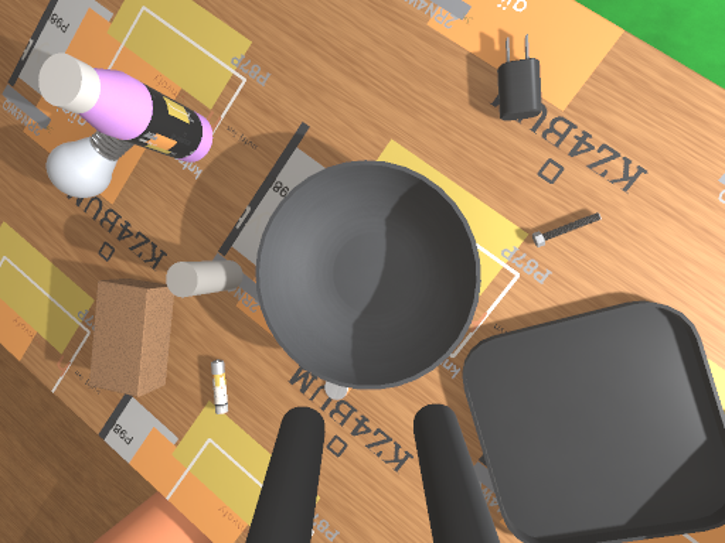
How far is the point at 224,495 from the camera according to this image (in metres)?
0.37

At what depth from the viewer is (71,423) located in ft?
4.58

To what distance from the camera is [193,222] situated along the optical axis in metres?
0.37

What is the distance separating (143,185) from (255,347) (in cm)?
17.5

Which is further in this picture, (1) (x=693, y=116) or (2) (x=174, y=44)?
(2) (x=174, y=44)

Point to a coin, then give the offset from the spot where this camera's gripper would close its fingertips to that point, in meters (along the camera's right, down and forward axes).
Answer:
(334,390), offset (-0.025, 0.047, 0.208)

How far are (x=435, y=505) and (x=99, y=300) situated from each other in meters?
0.34

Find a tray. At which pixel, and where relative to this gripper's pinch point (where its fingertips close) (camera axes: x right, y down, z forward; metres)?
(601, 426), offset (0.168, 0.061, 0.166)

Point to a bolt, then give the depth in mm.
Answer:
(562,229), 300 mm

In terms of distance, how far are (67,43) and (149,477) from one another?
1.323 ft

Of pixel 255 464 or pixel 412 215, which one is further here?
pixel 255 464

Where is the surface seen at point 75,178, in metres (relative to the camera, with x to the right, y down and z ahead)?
(-0.232, -0.075, 0.344)

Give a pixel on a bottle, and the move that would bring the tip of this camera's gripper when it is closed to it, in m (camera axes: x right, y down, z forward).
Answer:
(125,108), offset (-0.153, -0.154, 0.133)

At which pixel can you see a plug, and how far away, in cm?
[518, 86], 29.1 cm

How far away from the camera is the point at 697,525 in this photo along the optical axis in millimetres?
288

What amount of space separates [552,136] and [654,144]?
0.217ft

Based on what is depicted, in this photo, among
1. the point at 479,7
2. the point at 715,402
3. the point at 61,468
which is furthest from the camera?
the point at 61,468

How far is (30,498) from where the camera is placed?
1444mm

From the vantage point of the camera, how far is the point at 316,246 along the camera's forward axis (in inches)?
13.24

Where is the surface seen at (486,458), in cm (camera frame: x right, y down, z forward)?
(9.1, 13.8, 31.2)

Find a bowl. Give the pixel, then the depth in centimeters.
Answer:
(368, 275), 33.3 centimeters

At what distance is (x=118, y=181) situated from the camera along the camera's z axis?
38.2 cm

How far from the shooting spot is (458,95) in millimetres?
318
